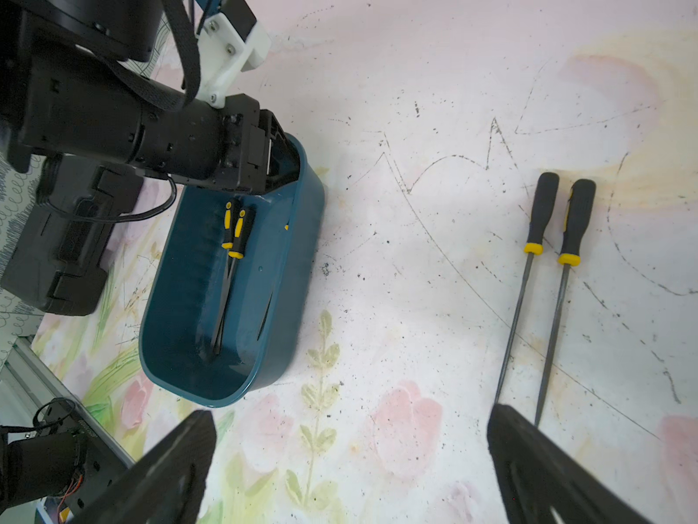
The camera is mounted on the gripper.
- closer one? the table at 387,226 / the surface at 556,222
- The surface at 556,222.
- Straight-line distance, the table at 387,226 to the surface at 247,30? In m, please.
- 0.195 m.
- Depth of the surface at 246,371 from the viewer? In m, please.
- 0.315 m.
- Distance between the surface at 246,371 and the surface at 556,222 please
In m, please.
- 0.319 m.
